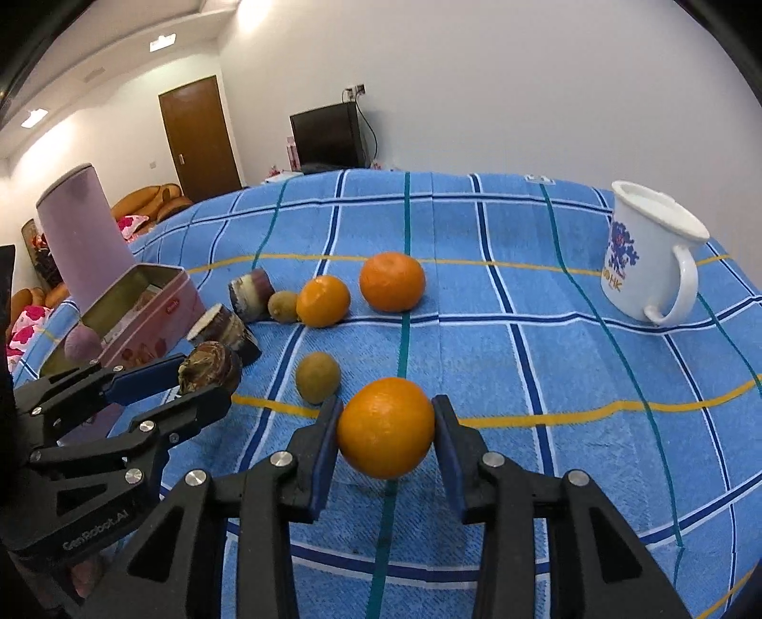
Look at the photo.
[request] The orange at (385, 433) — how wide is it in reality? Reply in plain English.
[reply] I'd put it at 3.4 cm.
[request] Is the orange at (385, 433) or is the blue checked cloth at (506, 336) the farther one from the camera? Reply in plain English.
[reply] the blue checked cloth
